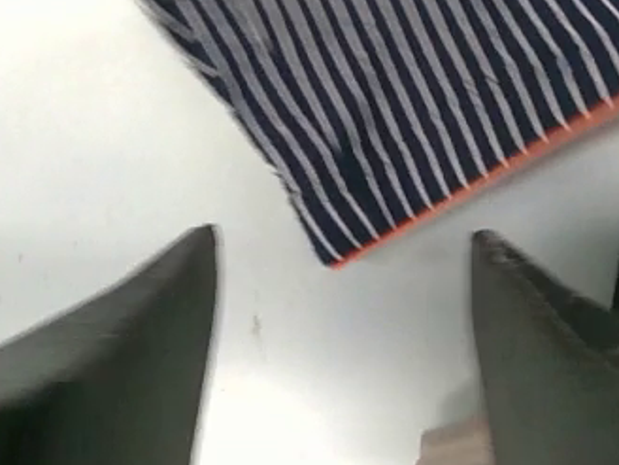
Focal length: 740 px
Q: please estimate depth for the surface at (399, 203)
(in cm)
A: 21.8 centimeters
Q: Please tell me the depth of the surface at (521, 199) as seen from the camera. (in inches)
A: 9.1 inches
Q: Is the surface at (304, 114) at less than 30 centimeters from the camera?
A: yes
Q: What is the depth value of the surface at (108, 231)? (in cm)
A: 25.1 centimeters
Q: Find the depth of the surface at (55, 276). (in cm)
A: 25.5 centimeters
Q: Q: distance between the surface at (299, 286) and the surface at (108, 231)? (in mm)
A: 66 millimeters
